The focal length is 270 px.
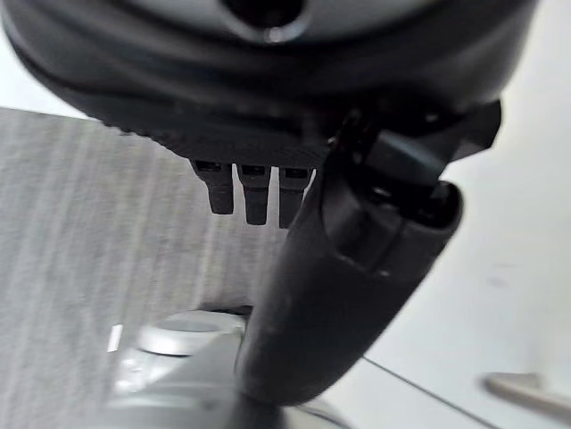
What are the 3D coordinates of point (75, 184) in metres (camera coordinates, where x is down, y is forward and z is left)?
(-0.090, 0.590, 0.487)

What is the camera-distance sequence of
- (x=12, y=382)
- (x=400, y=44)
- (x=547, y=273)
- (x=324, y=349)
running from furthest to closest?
(x=12, y=382) > (x=547, y=273) > (x=324, y=349) > (x=400, y=44)

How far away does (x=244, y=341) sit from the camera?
0.085 meters

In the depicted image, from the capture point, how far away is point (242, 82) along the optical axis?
46 millimetres

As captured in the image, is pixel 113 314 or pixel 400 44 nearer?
pixel 400 44

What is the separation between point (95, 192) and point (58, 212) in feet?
0.274

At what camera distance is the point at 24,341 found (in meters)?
0.527

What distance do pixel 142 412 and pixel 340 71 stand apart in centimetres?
10.7

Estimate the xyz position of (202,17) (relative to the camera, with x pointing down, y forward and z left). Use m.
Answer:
(-0.030, 0.039, 0.014)

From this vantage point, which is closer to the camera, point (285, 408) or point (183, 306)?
point (285, 408)

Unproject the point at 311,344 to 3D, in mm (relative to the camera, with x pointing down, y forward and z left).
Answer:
(30, 68, -3)

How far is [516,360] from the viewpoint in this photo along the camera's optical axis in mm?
132

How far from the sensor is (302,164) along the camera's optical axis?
0.269ft

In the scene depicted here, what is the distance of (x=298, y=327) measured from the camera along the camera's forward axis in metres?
0.066

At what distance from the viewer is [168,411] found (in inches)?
3.24

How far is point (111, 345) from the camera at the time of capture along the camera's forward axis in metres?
0.544

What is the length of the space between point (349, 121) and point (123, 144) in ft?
2.360

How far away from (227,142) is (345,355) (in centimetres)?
6.2

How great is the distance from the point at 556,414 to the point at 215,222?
23.28 inches

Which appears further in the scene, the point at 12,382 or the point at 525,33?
the point at 12,382

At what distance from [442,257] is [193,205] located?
55.4 centimetres

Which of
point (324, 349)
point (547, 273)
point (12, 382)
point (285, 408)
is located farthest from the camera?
point (12, 382)

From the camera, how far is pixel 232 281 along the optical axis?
596 millimetres
